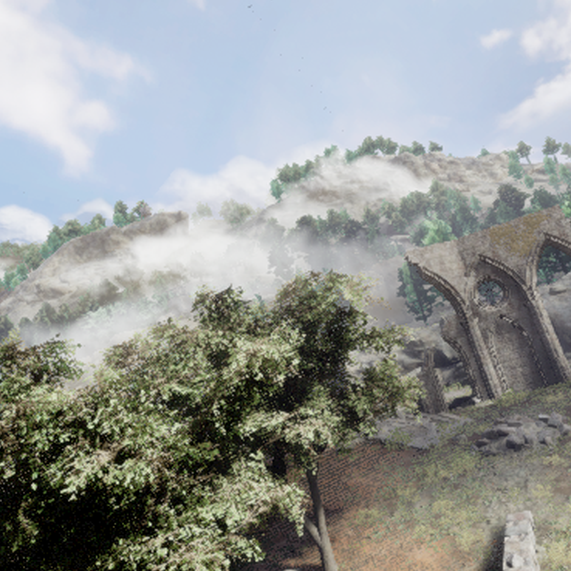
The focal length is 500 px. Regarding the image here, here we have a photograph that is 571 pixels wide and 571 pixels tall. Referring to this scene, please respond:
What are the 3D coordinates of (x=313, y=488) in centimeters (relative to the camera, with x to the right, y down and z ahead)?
(103, 692, 1817)

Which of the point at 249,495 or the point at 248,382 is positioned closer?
the point at 248,382

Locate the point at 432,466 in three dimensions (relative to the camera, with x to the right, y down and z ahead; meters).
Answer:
(6.44, 7.72, 22.31)

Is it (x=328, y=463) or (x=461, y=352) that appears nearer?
(x=328, y=463)

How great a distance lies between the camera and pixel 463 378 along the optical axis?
137ft

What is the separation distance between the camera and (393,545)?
18.2 meters

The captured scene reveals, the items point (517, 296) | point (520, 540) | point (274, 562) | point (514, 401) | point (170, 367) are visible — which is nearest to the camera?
point (170, 367)

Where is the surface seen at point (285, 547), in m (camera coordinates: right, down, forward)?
(0.08, 9.85, 20.33)

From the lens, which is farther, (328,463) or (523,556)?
(328,463)

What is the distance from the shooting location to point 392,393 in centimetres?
1794

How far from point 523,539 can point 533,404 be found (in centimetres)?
1309

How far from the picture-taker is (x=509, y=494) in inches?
733

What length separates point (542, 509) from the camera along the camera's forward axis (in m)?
17.0

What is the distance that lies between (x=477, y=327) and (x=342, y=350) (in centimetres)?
1580

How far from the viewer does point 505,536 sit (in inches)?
607

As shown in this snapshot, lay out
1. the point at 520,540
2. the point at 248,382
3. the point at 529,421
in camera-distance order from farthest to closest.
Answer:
the point at 529,421 > the point at 520,540 > the point at 248,382

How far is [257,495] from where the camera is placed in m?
14.4

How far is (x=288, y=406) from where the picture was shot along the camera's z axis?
16527 mm

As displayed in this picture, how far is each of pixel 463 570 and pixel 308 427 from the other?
626 centimetres

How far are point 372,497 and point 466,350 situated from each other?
11.9 metres

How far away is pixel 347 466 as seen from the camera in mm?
26153

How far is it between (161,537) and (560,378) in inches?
1015

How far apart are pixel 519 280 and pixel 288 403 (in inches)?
749
